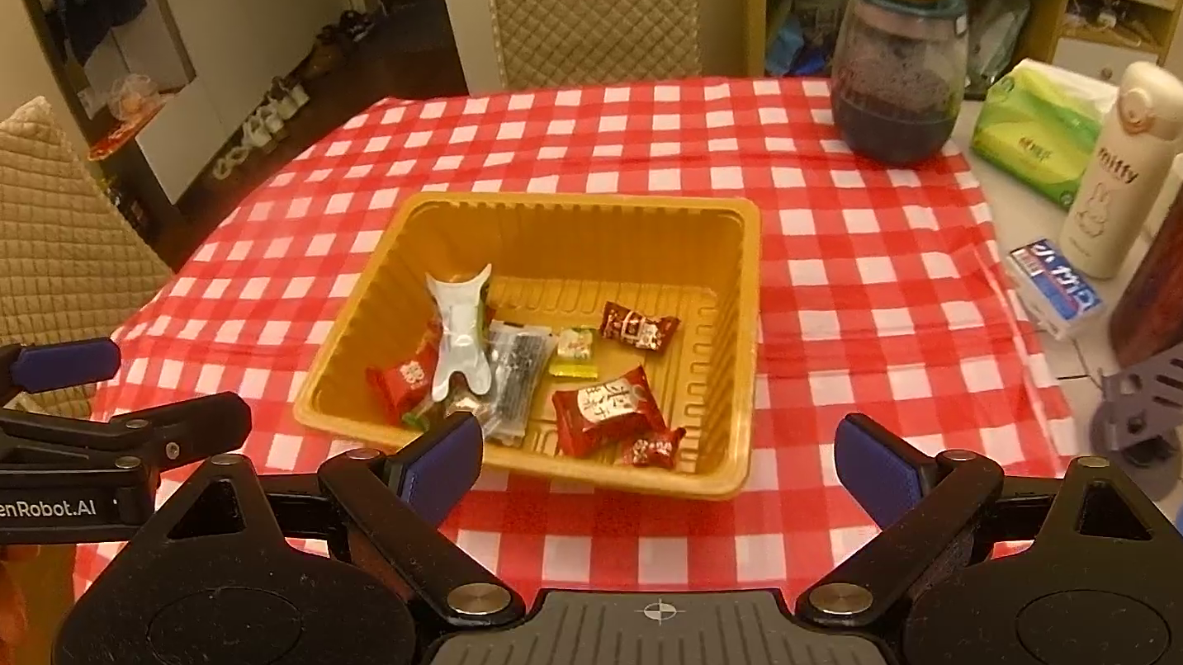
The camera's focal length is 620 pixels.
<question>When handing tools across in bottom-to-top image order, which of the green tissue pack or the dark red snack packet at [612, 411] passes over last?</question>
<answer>the green tissue pack</answer>
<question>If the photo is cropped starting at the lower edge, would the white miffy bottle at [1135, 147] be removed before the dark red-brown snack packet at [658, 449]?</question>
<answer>no</answer>
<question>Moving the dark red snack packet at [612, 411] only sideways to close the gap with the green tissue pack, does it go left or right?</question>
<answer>right</answer>
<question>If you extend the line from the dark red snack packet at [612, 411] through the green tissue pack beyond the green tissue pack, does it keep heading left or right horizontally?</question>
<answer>right</answer>
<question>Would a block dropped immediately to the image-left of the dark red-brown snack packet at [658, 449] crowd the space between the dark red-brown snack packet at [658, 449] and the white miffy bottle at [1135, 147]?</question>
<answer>no</answer>
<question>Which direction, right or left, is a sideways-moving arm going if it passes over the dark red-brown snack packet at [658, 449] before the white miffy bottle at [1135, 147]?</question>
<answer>right</answer>
